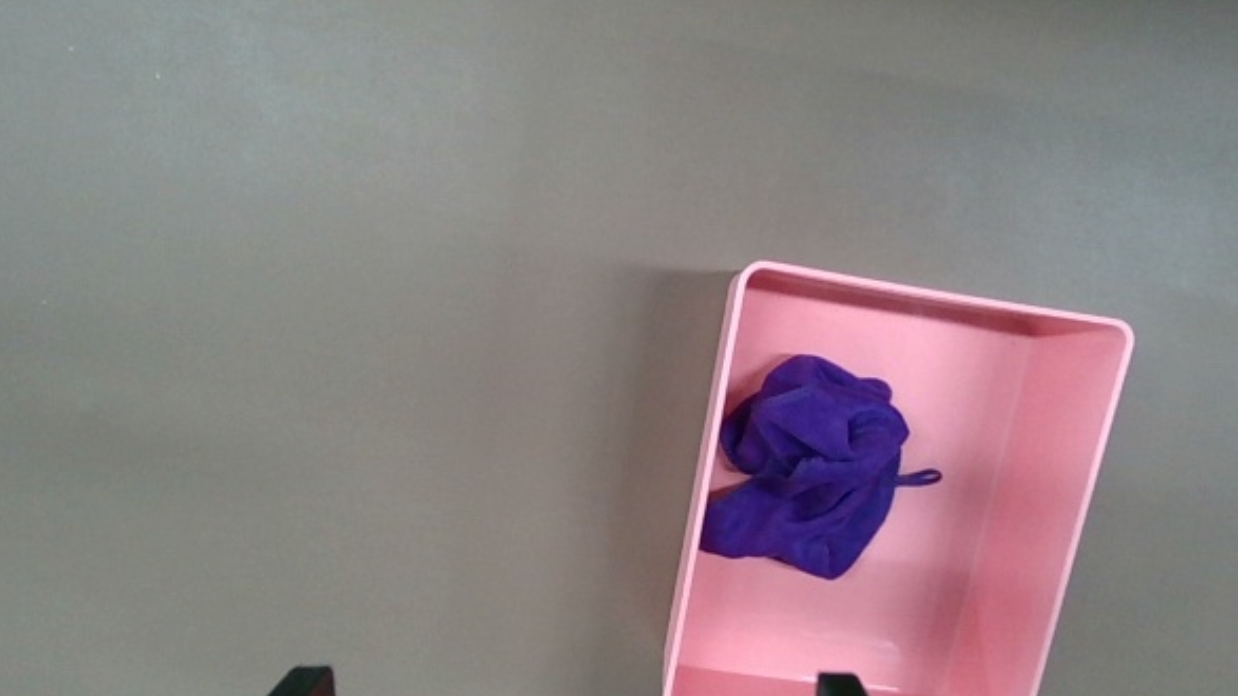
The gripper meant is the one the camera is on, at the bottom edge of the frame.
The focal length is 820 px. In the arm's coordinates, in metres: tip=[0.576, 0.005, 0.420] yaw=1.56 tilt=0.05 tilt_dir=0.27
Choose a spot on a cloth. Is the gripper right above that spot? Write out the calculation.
Cloth: at (813, 465)
Spot straight below the gripper: (609, 382)
Error right in the picture ≈ 0.135 m
Error up in the picture ≈ -0.050 m
Picture right, in the arm's axes = (cos(yaw), sin(yaw)) = (cos(1.56), sin(1.56)) = (0.011, 1.000)
Picture up, in the arm's axes = (-sin(yaw), cos(yaw)) = (-1.000, 0.011)
Move = error right · picture right + error up · picture up = 0.135 · (0.011, 1.000) + (-0.050) · (-1.000, 0.011) = (0.051, 0.134) m
New position = tip + move = (0.576, 0.005) + (0.051, 0.134) = (0.627, 0.139) m
Length of the move = √(0.051² + 0.134²) = 0.143 m
Lined up (within 0.02 m)? 0.143 ≥ 0.02, so no
